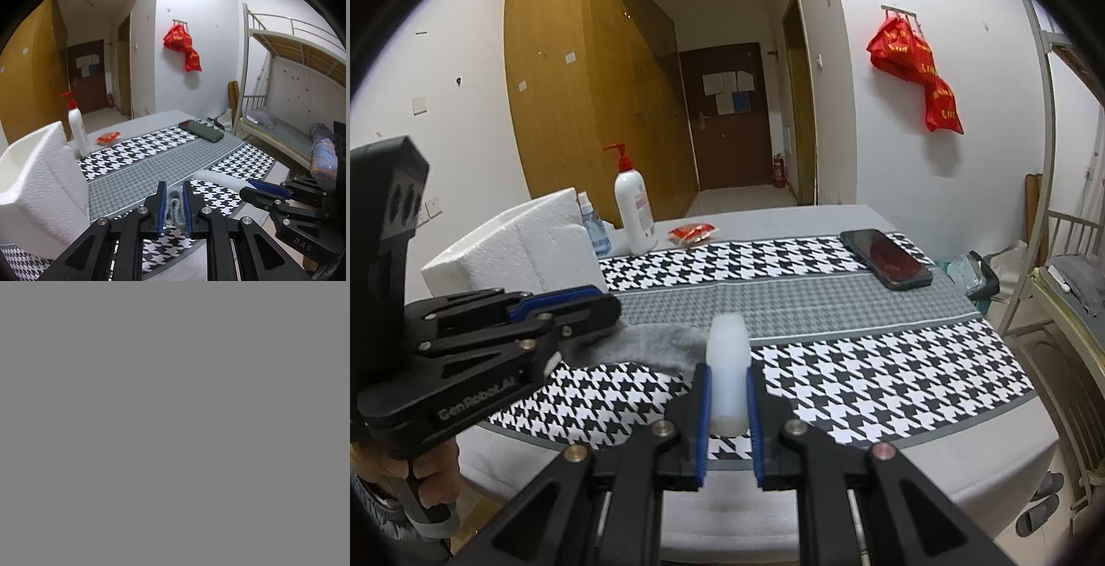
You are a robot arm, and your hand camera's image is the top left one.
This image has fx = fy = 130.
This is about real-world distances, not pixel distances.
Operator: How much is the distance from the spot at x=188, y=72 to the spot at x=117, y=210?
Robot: 153.6 cm
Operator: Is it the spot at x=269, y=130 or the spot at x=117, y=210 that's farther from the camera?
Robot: The spot at x=269, y=130
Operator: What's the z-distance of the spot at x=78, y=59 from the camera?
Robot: 213.2 cm
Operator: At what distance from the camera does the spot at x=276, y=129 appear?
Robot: 117.2 cm
